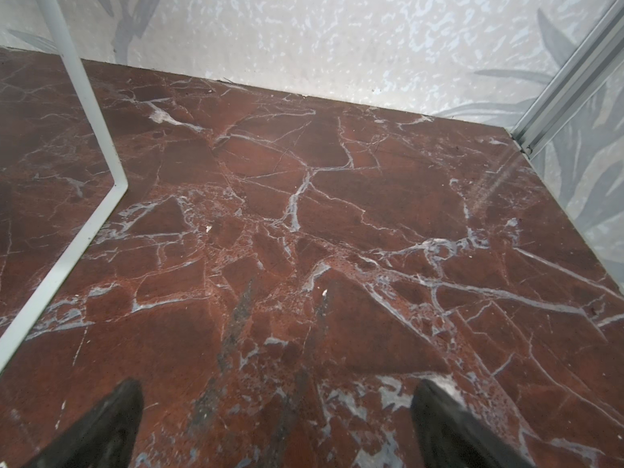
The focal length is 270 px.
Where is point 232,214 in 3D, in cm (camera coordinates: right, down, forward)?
(-6.9, -1.6, 22.5)

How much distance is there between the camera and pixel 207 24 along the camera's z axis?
1.141 ft

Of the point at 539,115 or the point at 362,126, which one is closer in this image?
the point at 362,126

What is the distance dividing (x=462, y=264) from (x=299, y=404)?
172mm

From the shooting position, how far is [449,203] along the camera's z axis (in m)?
0.291

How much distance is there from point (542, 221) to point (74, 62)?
406mm

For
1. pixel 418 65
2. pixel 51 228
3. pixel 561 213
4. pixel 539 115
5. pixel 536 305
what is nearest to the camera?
pixel 51 228

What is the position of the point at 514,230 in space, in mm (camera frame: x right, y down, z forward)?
(186, -3, 286)

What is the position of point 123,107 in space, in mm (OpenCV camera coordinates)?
(-216, -136, 283)

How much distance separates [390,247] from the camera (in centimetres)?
24.0

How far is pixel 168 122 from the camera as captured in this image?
0.922 ft

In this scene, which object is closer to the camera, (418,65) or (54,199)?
(54,199)

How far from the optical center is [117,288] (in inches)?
6.52

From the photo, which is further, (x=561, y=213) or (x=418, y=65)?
(x=418, y=65)

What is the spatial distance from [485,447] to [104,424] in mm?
95

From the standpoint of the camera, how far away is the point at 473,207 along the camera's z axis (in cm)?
29.5

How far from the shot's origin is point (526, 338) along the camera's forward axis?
21.6cm

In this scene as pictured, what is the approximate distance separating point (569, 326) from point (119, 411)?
11.40 inches

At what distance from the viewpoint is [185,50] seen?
36.6 centimetres

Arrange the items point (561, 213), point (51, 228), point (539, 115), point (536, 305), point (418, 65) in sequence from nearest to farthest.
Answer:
1. point (51, 228)
2. point (536, 305)
3. point (561, 213)
4. point (418, 65)
5. point (539, 115)

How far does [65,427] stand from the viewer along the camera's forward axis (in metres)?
0.120

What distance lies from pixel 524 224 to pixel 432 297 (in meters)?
0.146

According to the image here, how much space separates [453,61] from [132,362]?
1.553 feet
